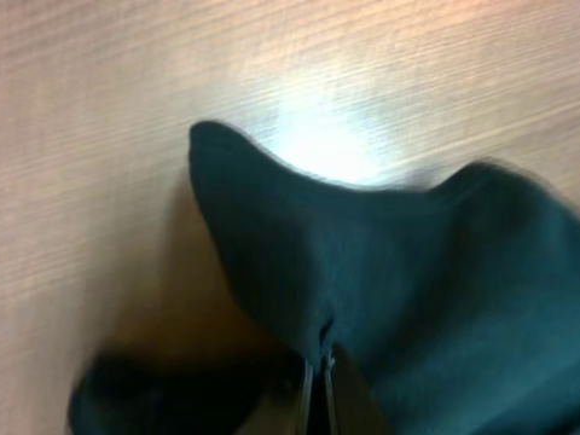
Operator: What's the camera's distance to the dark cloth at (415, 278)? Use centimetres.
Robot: approx. 22.7 cm
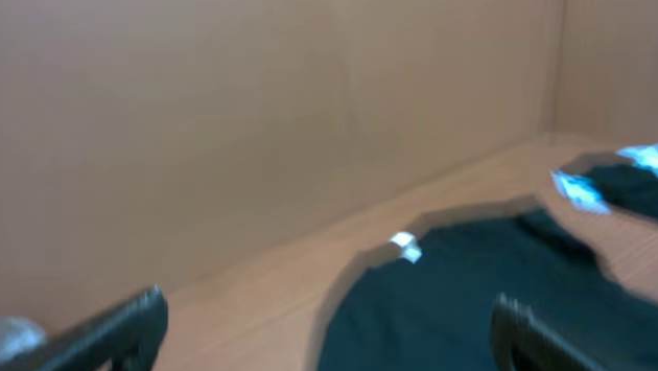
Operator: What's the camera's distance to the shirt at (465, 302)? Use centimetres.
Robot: approx. 49.5 cm
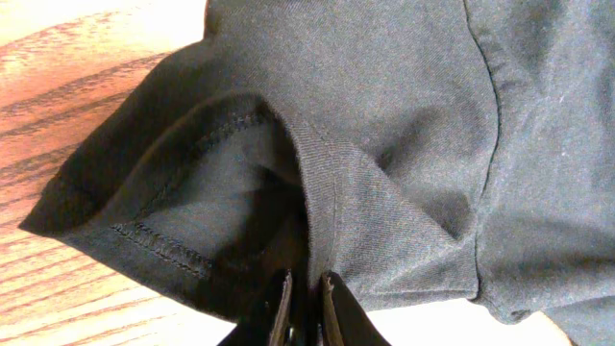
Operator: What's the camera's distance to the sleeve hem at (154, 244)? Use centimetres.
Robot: approx. 10.9 cm
